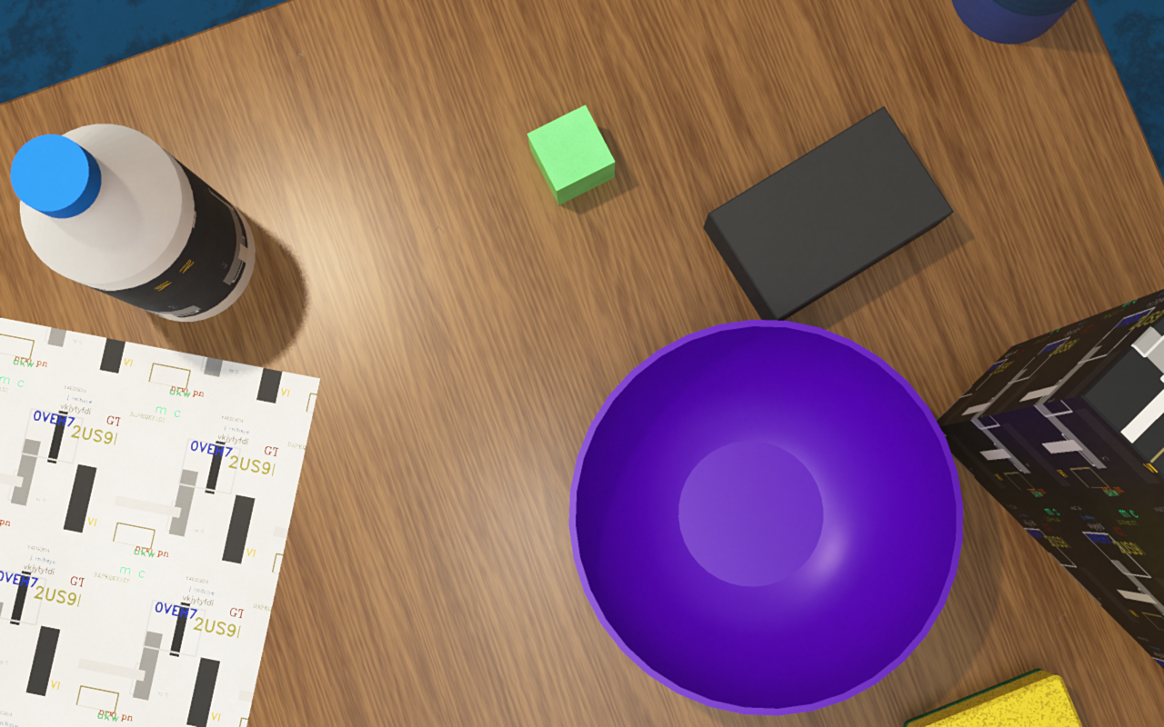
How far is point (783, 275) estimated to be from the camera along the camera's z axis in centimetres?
63.7

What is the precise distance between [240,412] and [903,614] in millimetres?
337

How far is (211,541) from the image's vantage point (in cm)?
66.4

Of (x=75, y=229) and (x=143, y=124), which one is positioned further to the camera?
(x=143, y=124)

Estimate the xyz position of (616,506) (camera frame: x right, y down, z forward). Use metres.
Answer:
(0.016, 0.069, 0.640)

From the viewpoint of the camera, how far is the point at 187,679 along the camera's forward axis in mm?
658

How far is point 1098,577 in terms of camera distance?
615 mm

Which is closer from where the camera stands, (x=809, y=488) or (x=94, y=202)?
(x=94, y=202)

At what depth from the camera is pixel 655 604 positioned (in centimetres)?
63.8

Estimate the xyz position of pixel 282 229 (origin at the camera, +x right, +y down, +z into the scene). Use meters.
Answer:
(-0.153, -0.068, 0.680)

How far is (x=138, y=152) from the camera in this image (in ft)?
1.81

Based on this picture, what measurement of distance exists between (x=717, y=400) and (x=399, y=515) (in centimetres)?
16.8

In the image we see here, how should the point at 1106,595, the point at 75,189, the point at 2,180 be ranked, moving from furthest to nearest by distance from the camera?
1. the point at 2,180
2. the point at 1106,595
3. the point at 75,189

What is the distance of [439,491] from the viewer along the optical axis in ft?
2.18

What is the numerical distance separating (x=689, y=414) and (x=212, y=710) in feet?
0.90

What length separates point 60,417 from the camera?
672 mm

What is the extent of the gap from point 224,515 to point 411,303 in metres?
0.14

